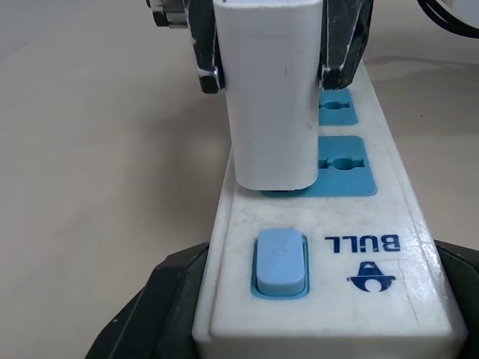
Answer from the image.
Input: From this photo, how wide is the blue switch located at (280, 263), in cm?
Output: 1.1 centimeters.
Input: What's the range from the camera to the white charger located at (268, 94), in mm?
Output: 83 millimeters.
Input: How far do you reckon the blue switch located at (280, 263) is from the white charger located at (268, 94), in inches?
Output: 1.5 inches.
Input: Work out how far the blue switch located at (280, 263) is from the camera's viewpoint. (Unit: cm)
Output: 8.3 centimeters.
